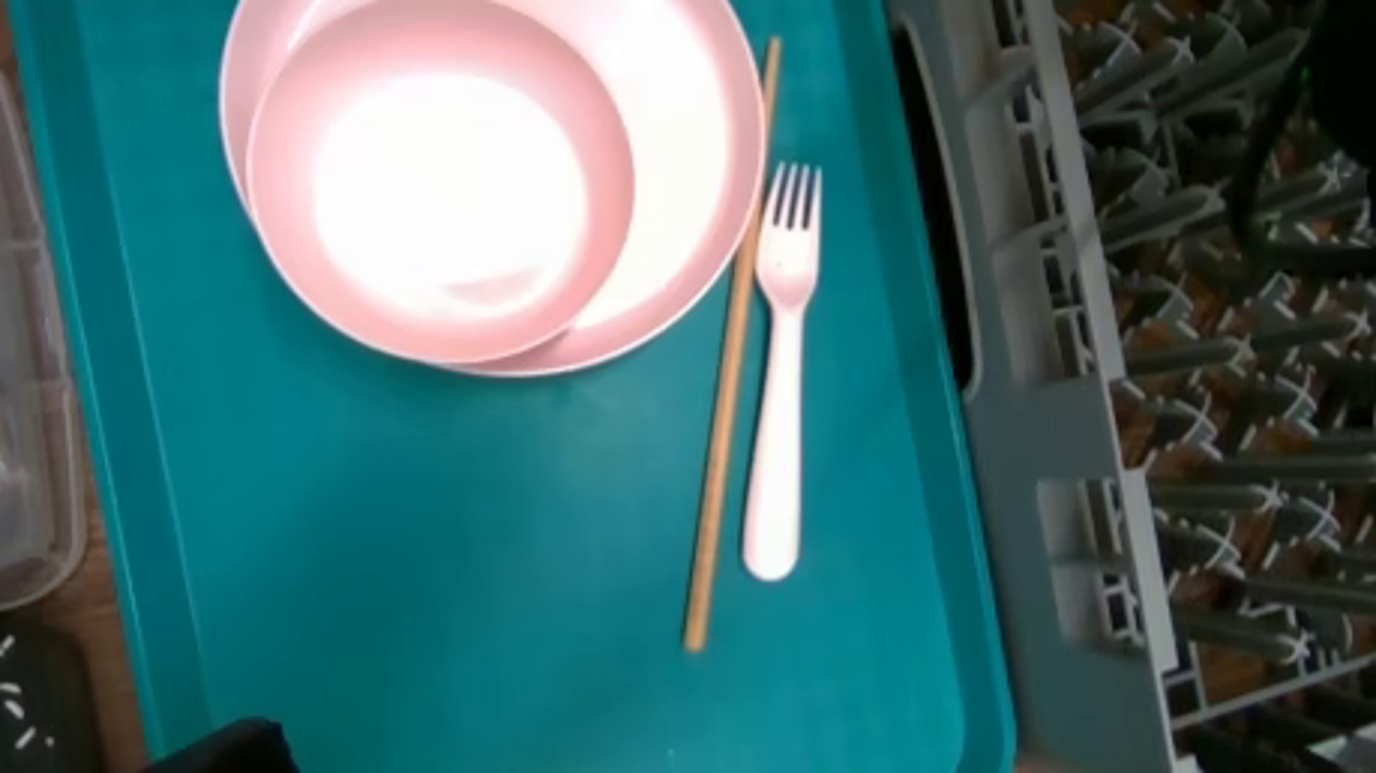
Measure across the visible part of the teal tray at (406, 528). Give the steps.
Physical size ≈ 30.0 cm
Edges: (97, 464), (934, 308)
Size in pixels = √((934 − 97)² + (464 − 308)²) = 851 px
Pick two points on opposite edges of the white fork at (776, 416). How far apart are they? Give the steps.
Physical size ≈ 16.2 cm
Edges: (766, 579), (793, 167)
Size in pixels = √((793 − 766)² + (579 − 167)²) = 413 px
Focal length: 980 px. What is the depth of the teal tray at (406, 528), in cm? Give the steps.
Depth = focal length × physical size ÷ size in pixels = 980 × 30.0 ÷ 851 = 34.5 cm
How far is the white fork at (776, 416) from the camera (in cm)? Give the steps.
Depth = focal length × physical size ÷ size in pixels = 980 × 16.2 ÷ 413 = 38.4 cm
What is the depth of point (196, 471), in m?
0.331
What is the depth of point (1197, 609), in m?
0.406
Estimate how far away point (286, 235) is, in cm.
32.0
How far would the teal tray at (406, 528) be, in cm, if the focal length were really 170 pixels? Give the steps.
Depth = focal length × physical size ÷ size in pixels = 170 × 30.0 ÷ 851 = 6.0 cm
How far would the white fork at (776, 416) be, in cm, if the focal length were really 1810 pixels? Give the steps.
Depth = focal length × physical size ÷ size in pixels = 1810 × 16.2 ÷ 413 = 71.0 cm
